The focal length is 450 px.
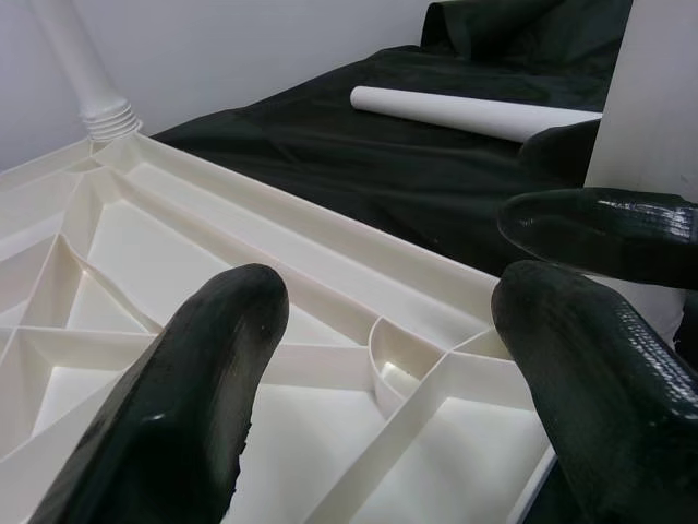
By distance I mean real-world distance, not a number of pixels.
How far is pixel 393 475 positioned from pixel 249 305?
13.4 cm

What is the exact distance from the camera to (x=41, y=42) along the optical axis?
1.350 feet

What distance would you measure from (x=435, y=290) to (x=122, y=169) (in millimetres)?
350

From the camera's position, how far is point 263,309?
8.7 centimetres

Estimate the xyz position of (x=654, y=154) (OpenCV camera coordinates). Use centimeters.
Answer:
(9.2, -3.3, 13.6)

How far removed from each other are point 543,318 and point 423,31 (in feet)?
2.349

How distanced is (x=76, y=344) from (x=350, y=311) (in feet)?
0.478

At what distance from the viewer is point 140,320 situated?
10.42 inches

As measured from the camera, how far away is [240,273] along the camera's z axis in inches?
3.45

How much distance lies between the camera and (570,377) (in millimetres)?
71

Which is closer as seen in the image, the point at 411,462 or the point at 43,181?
the point at 411,462

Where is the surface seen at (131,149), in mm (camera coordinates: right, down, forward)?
(-228, -114, 446)

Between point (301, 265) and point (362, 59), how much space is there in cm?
47.1

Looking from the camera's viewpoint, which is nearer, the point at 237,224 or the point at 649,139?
the point at 649,139

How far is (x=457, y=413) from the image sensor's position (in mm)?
197

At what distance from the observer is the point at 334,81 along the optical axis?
1.989 ft

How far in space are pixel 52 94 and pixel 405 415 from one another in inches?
18.12

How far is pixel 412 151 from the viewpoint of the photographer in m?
0.423

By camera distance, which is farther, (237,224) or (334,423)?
(237,224)

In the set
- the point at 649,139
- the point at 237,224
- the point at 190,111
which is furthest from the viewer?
the point at 190,111

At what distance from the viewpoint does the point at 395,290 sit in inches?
10.12

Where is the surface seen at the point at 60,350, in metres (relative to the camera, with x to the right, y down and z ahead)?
(-0.158, 0.048, 0.233)

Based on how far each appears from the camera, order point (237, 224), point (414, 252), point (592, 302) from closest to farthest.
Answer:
point (592, 302)
point (414, 252)
point (237, 224)
